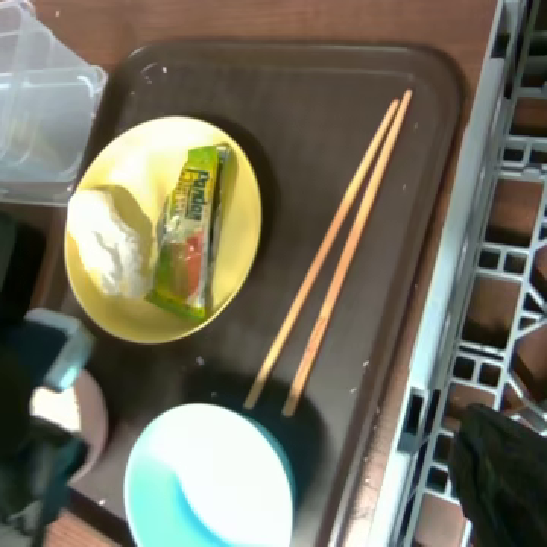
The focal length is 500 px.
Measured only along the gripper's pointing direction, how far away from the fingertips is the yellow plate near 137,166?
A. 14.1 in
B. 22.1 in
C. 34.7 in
A
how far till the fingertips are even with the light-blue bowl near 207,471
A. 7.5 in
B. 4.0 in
A
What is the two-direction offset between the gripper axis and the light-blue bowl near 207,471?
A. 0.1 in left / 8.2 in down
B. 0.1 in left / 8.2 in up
A
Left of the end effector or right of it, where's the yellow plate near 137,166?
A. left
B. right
A
